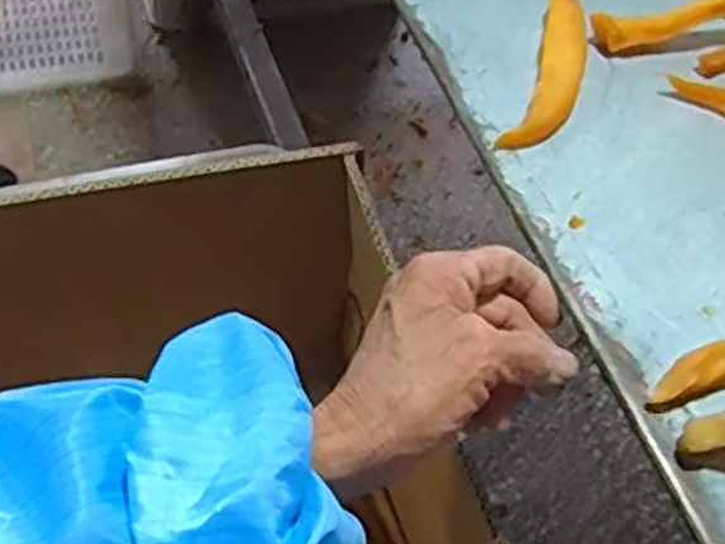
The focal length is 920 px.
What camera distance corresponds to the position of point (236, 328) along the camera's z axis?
14.02 inches

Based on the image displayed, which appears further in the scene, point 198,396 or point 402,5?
point 402,5

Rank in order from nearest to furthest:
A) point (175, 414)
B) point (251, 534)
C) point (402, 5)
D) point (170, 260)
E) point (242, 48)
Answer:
point (251, 534)
point (175, 414)
point (402, 5)
point (170, 260)
point (242, 48)

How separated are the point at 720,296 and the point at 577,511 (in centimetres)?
79.2

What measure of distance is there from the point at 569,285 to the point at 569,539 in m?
0.795

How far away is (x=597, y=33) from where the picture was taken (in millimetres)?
513

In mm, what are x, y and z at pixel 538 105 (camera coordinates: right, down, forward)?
(88, -84, 468)

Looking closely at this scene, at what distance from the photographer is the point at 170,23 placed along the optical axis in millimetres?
1623

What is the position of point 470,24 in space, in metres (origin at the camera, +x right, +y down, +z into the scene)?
(0.061, -0.140, 0.527)

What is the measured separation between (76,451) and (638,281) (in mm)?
251

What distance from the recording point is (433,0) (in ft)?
1.760

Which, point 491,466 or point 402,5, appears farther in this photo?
point 491,466

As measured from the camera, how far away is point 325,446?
33.7 centimetres

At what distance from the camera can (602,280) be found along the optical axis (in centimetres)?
41.1

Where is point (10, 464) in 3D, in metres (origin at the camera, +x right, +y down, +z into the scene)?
(-0.130, 0.071, 0.335)

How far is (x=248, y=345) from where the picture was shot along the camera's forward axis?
0.347 metres

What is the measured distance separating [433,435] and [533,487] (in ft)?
2.858

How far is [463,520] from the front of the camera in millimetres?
546

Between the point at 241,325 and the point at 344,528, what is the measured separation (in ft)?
0.289

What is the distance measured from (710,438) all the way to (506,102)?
21.2cm

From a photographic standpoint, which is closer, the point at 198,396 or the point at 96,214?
the point at 198,396

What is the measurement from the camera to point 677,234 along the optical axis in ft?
1.431

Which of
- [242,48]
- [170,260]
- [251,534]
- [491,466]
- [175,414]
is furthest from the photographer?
[242,48]
